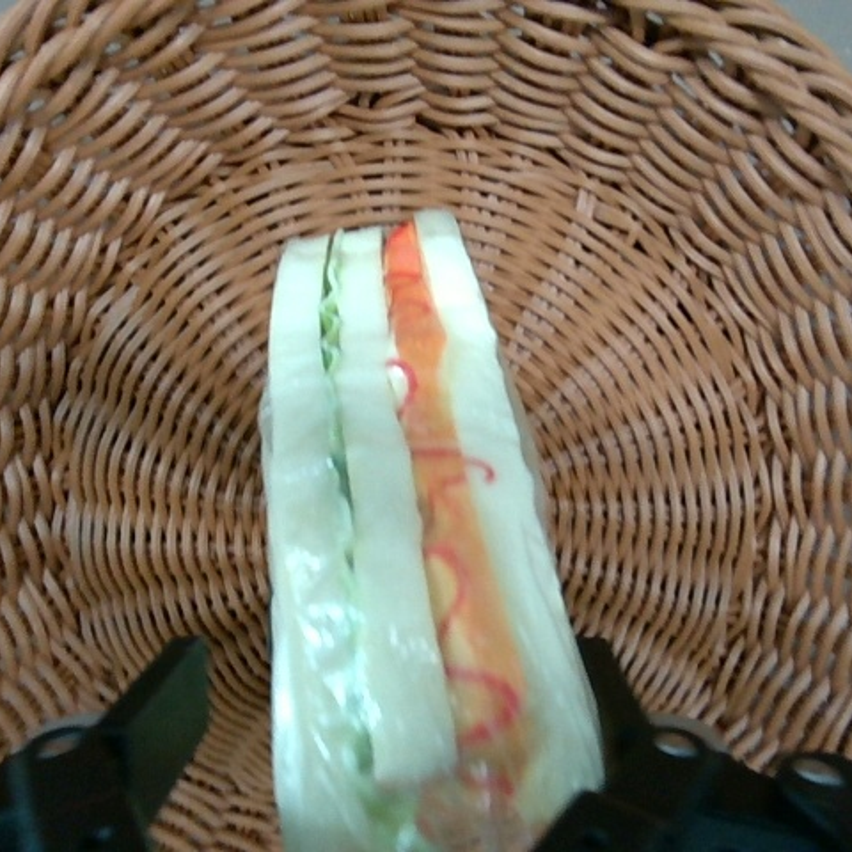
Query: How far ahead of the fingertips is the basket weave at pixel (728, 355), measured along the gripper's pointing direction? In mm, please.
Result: 49 millimetres
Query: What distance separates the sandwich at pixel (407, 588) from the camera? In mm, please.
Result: 109 millimetres
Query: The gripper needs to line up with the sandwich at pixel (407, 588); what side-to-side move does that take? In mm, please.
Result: right 6 millimetres
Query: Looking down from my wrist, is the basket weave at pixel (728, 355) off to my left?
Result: nope
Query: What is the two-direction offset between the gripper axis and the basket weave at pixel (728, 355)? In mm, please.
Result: right 95 millimetres / up 68 millimetres
